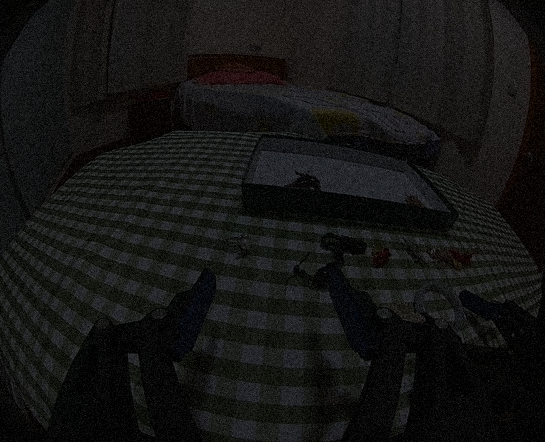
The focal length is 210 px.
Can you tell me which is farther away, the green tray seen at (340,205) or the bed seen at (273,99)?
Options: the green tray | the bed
the bed
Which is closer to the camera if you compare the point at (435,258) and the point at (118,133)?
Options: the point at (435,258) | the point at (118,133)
the point at (435,258)
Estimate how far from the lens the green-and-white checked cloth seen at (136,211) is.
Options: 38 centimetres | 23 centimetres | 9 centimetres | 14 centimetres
23 centimetres
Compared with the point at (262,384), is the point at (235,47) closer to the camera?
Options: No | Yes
No
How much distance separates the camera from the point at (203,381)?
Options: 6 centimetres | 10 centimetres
10 centimetres
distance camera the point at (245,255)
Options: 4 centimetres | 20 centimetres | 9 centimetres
20 centimetres
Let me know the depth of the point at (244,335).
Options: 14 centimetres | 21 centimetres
14 centimetres
